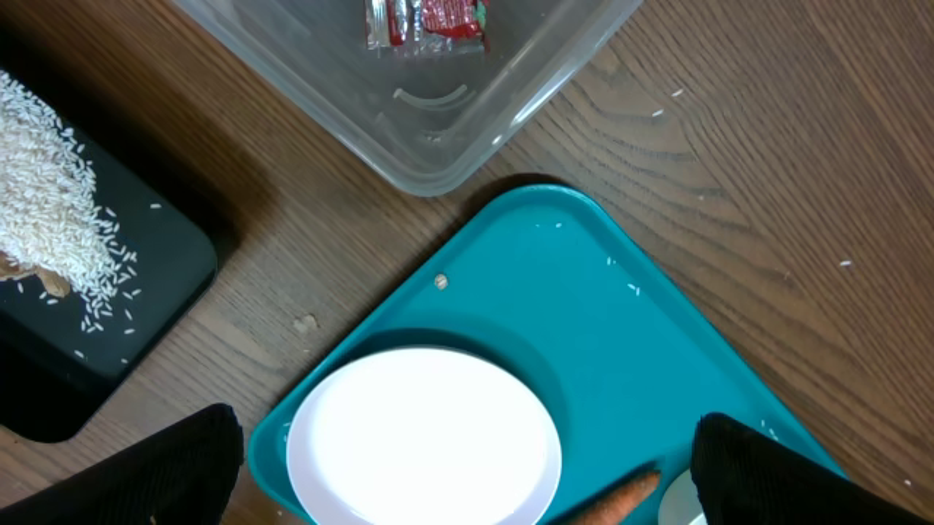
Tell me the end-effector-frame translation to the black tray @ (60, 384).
Left by 27.5 centimeters, down by 14.0 centimeters, forward by 17.7 centimeters.

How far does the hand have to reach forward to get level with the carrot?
16.0 centimeters.

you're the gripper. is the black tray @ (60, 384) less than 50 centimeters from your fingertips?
Yep.

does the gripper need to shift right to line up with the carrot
Yep.

